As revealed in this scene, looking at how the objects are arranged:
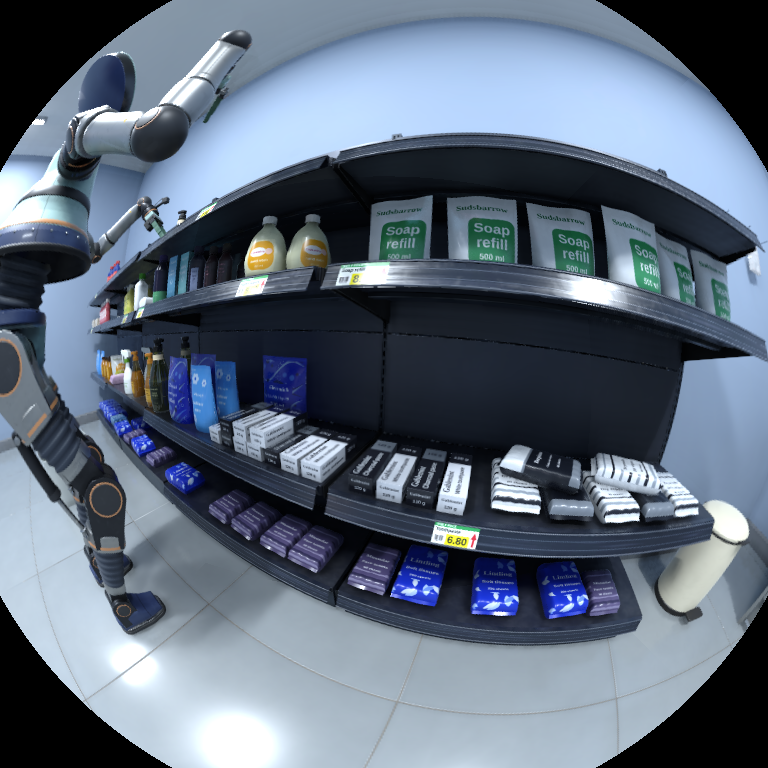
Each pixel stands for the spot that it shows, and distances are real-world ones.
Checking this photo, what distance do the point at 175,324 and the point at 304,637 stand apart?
146.5 centimetres

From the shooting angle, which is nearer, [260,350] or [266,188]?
[266,188]

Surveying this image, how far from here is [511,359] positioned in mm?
599

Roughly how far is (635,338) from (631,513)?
1.475ft

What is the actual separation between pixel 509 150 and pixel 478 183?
12.2 centimetres

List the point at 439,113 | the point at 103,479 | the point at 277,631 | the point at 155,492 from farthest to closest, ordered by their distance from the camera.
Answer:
the point at 155,492
the point at 439,113
the point at 277,631
the point at 103,479

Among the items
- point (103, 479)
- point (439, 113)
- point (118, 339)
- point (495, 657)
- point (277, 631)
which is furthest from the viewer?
point (118, 339)

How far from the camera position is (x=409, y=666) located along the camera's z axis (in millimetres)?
394

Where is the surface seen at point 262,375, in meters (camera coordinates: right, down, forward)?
(-0.435, -0.030, 0.878)

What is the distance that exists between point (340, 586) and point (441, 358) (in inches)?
27.00

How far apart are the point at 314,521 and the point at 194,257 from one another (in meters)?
0.925

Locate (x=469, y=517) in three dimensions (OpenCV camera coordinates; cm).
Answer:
(14.3, 22.3, 38.7)

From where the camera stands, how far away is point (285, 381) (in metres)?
0.708

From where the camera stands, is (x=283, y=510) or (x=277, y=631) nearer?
(x=277, y=631)

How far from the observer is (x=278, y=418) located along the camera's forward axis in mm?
595

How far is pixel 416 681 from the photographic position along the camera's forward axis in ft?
1.132

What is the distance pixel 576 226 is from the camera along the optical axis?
315mm

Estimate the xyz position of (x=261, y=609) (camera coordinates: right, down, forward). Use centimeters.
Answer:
(-36.5, 67.2, 52.3)

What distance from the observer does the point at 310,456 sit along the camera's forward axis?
50.4 centimetres

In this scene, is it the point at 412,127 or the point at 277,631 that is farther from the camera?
the point at 412,127

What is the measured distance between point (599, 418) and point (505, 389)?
0.951 feet

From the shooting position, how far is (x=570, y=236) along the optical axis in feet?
1.049

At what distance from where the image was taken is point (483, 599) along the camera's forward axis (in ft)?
1.455
